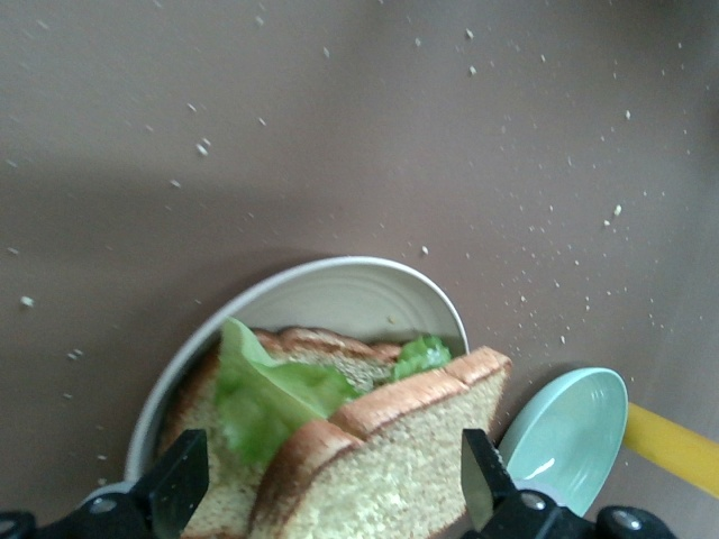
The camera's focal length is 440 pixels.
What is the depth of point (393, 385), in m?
0.204
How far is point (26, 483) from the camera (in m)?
0.186
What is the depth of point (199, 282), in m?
0.203
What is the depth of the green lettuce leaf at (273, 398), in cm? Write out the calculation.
Real span ≈ 5.4 cm
Endpoints: (243, 463), (292, 360)
Span in pixels = √((292 - 243)² + (463 - 360)²) = 114 px
Depth = focal length · real span / span in pixels = 440 · 5.4 / 114 = 20.8 cm
